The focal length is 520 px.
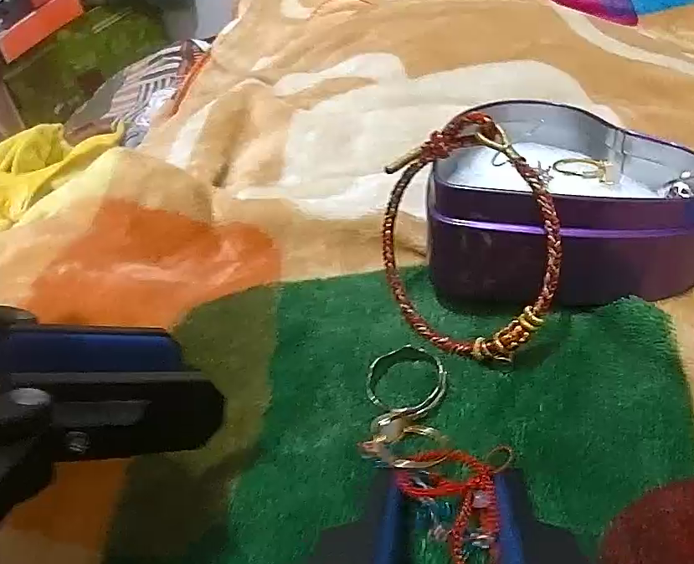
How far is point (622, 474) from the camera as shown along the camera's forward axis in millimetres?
99

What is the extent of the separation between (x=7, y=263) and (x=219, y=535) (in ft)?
0.48

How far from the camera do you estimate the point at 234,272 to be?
0.633 ft

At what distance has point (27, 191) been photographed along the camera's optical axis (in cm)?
53.9

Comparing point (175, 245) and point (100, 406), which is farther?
point (175, 245)

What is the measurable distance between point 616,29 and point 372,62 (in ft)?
0.55

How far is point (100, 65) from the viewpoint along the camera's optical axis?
1.43 metres

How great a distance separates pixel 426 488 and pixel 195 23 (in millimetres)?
1887

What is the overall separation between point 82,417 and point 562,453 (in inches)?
4.18

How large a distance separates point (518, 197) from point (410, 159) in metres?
0.04

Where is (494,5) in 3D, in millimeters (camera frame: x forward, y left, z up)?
(316, -92, 198)

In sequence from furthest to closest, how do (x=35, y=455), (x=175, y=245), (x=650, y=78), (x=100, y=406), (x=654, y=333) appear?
1. (x=650, y=78)
2. (x=175, y=245)
3. (x=654, y=333)
4. (x=100, y=406)
5. (x=35, y=455)

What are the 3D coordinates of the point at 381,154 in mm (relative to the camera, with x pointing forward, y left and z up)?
(241, -15, 61)

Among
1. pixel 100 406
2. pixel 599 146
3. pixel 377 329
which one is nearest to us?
pixel 100 406

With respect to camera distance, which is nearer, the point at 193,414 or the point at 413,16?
the point at 193,414

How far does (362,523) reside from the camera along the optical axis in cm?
9.1

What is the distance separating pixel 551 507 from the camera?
9.9 cm

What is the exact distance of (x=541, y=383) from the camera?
12.5 centimetres

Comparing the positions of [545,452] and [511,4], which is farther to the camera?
[511,4]

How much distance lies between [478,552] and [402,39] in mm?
306

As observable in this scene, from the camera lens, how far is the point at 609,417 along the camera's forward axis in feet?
0.36

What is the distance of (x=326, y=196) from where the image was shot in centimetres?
21.9

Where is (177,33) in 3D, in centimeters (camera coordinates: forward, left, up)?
(167.5, 64.4, 91.8)
